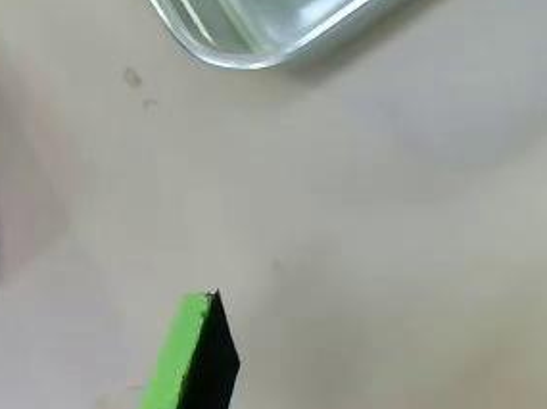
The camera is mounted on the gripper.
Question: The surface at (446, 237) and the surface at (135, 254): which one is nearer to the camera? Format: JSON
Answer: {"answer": "surface at (446, 237)"}

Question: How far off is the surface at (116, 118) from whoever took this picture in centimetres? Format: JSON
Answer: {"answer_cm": 27.2}

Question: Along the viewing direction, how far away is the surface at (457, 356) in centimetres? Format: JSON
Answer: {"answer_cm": 23.6}

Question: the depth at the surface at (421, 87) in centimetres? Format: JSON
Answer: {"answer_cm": 23.5}

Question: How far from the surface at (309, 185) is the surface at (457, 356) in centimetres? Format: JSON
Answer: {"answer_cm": 8.0}

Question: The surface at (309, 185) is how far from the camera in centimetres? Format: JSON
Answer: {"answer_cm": 24.9}

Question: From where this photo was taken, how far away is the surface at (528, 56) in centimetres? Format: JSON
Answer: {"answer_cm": 22.3}

